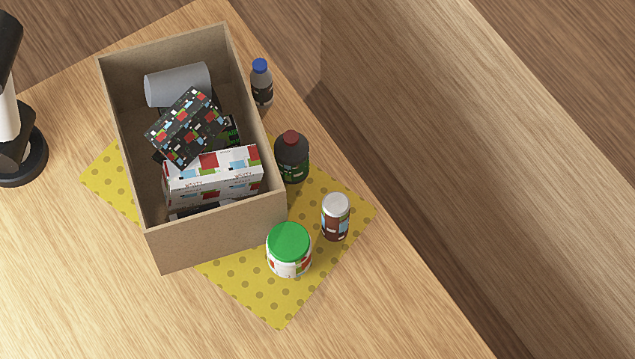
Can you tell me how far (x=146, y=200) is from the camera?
6.506ft

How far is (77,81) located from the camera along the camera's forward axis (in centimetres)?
210.4

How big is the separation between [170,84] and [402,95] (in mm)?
736

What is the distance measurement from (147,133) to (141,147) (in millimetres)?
235

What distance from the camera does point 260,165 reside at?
6.084 feet

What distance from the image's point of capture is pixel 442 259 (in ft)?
8.704

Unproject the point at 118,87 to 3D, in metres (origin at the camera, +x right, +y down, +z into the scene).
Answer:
(-0.397, -0.185, 1.978)

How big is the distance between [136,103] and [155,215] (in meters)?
0.250

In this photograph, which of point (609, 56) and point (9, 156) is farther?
point (609, 56)

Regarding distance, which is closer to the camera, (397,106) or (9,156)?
(9,156)

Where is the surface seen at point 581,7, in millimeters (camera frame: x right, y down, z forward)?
(798, -519, 2997)

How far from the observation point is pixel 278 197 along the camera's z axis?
1.772 meters

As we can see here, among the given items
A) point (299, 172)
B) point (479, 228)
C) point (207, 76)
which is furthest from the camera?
point (479, 228)

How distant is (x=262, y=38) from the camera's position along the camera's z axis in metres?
2.949

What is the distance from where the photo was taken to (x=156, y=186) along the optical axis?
199.6cm

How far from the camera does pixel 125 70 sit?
1.935 metres

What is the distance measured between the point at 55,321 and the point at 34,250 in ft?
0.507
